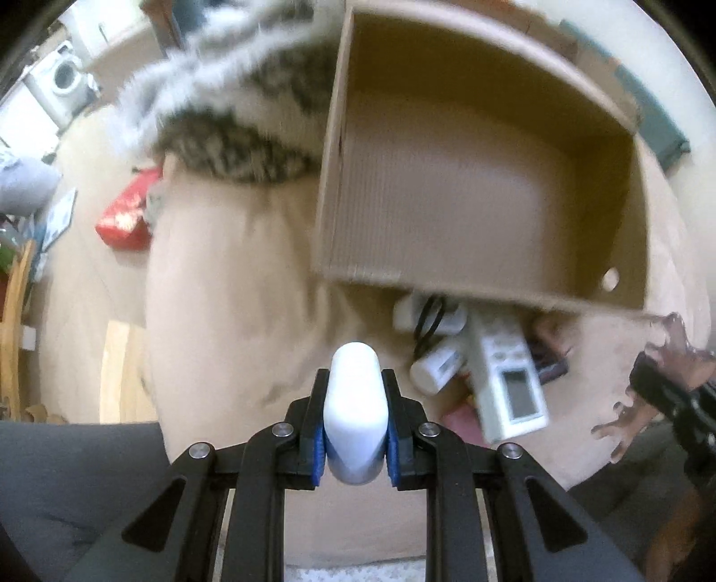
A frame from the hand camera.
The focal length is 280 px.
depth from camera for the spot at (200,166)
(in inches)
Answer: 8.4 inches
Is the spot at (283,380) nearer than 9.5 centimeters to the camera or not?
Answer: No
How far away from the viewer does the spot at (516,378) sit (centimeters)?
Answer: 15.1 centimeters
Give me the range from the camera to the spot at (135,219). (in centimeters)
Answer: 58.6 centimeters
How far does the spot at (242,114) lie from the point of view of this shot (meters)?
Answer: 0.168 meters
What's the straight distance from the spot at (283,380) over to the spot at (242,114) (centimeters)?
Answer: 20.9 centimeters
